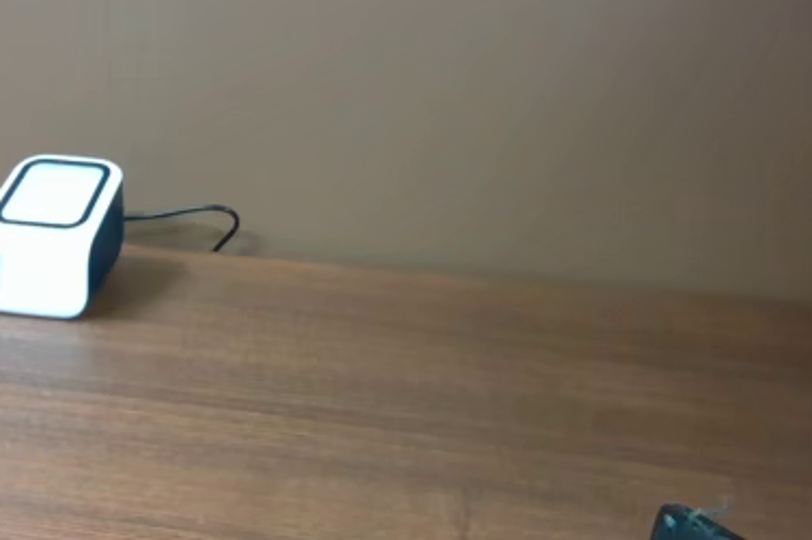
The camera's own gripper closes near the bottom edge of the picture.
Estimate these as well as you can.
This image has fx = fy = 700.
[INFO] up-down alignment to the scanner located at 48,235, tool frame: down 106 mm
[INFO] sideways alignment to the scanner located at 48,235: left 189 mm
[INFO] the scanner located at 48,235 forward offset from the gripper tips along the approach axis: 391 mm
